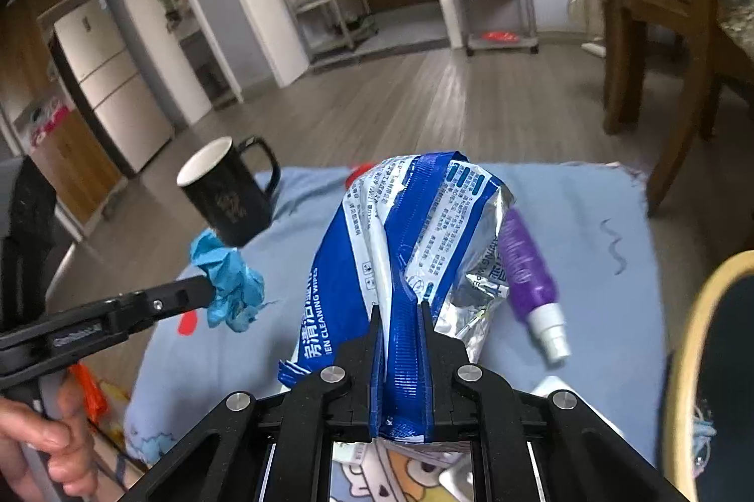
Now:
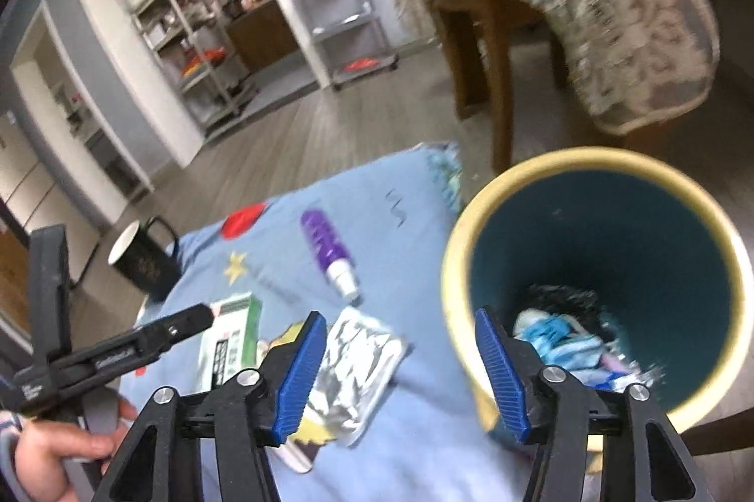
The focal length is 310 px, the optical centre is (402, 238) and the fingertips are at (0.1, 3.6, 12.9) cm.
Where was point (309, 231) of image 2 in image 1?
[506, 243]
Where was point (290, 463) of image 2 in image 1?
out of view
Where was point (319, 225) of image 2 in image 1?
[521, 240]
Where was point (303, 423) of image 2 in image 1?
[440, 495]
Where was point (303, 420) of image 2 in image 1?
[442, 491]
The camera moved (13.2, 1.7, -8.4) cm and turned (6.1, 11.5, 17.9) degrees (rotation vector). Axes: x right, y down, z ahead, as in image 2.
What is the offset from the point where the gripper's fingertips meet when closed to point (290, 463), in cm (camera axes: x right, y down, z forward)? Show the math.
Match in image 1: out of view, so can't triangulate
Depth by eye ≈ 18.7 cm
Right of the camera ≈ -9.0 cm
Down from the camera ≈ 17.9 cm
From the fingertips = (right, down, depth) − fingertips = (-9.0, 17.9, 18.7) − (0.1, 3.6, 12.9) = (-9.1, 14.3, 5.8) cm
Is that point where the fingertips would close? no
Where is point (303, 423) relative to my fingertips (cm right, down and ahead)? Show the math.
Match in image 1: (440, 495)
Lens distortion: too large to triangulate
Depth by eye ≈ 20.6 cm
Right of the camera ≈ -8.0 cm
Down from the camera ≈ 14.8 cm
From the fingertips = (right, down, depth) − fingertips = (-8.0, 14.8, 20.6) − (0.1, 3.6, 12.9) = (-8.1, 11.2, 7.7) cm
Is that point where the fingertips would close? no
